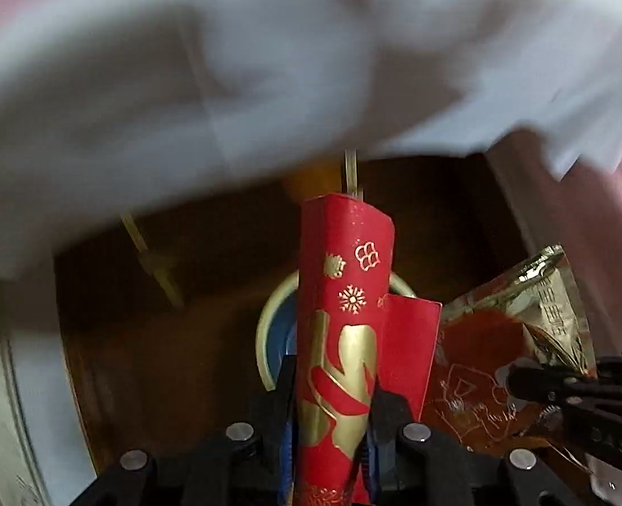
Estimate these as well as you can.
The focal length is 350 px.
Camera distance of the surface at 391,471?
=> 6.4 centimeters.
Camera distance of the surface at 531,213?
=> 43.6 centimeters.
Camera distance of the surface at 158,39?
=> 10.3 centimeters.
